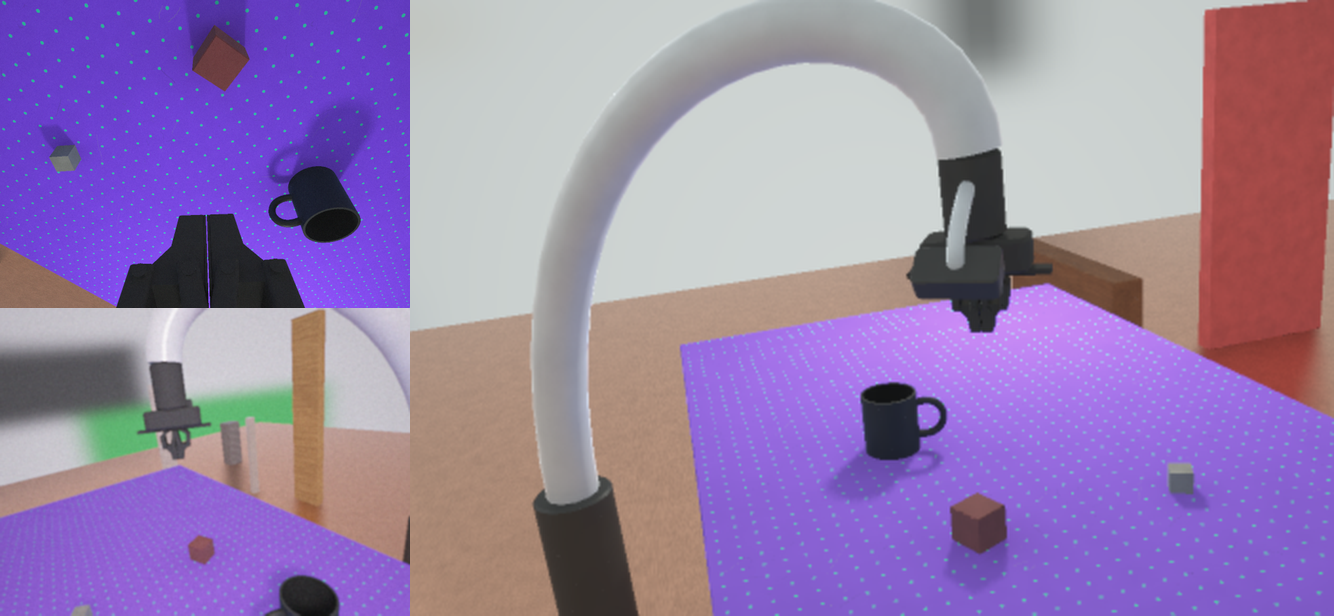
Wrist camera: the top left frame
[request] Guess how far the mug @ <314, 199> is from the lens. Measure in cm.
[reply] 34.1 cm
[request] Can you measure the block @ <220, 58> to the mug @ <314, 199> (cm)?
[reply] 21.1 cm
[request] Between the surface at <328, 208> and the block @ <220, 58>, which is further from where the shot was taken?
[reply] the surface at <328, 208>
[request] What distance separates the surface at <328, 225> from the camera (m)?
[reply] 0.380 m
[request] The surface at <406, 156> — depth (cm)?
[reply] 37.2 cm
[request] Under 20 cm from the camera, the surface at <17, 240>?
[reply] no
